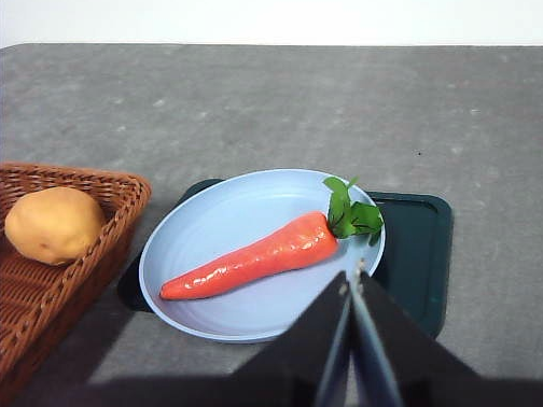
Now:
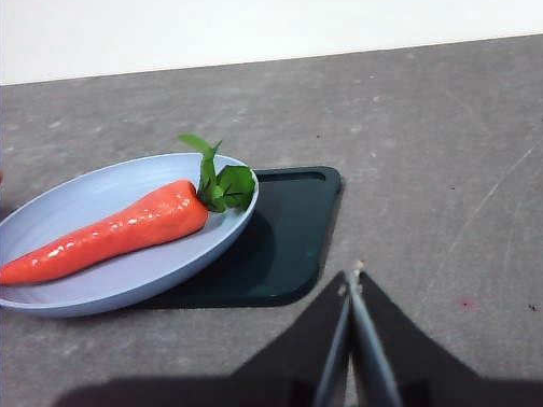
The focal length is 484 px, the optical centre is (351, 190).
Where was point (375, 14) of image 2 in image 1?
[472, 10]
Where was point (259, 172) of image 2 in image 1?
[372, 196]
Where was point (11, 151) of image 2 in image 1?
[123, 131]
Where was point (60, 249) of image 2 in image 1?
[216, 273]
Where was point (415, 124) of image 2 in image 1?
[516, 151]
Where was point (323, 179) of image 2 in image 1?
[435, 212]
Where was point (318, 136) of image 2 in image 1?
[420, 153]
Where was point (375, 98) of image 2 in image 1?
[473, 111]
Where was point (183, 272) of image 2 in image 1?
hidden
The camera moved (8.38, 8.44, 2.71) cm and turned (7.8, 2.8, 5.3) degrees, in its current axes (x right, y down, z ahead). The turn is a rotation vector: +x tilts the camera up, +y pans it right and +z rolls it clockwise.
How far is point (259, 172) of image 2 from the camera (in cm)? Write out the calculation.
In image 1: (372, 196)
Lens distortion: small
Corrected for the turn = (372, 196) rotated by (-7.8, -2.8, -5.3) degrees = (352, 261)
Shift in x = 352 - 259 = 93 px
Pixels from centre = 352 - 351 = 1 px
Depth = (focal length · move right - pixels from centre · move ahead) / shift = (484 · 8.38 - 1 · 2.71) / 93 = (4055.92 - 2.71) / 93 = 4053.21 / 93 = 43.6 cm
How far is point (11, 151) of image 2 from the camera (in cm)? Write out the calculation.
In image 1: (123, 131)
Lens distortion: small
Corrected for the turn = (123, 131) rotated by (-7.8, -2.8, -5.3) degrees = (93, 219)
Shift in x = 93 - 11 = 82 px
Pixels from centre = 93 - 351 = -258 px
Depth = (focal length · move right - pixels from centre · move ahead) / shift = (484 · 8.38 - (-258) · 2.71) / 82 = (4055.92 - (-699.18)) / 82 = 4755.1 / 82 = 58.0 cm
